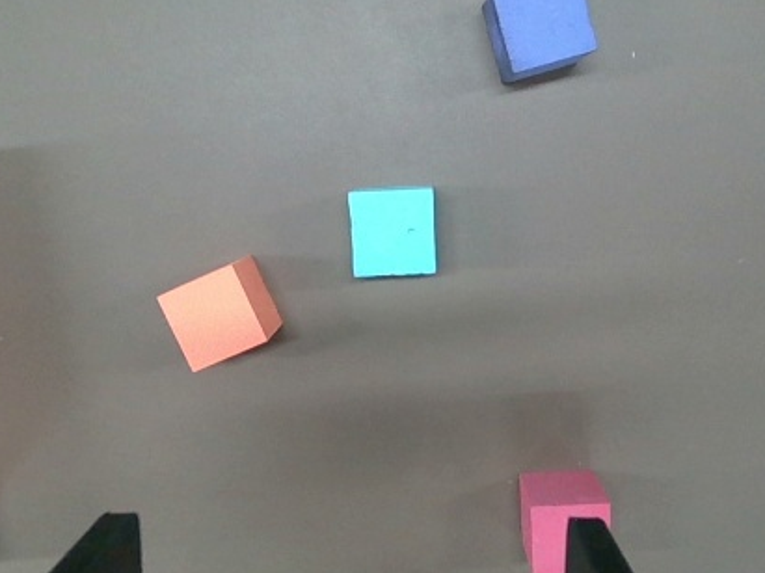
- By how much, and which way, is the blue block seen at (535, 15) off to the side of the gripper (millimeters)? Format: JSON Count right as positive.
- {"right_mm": 98}
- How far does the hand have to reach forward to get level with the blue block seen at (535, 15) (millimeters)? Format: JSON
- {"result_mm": 331}
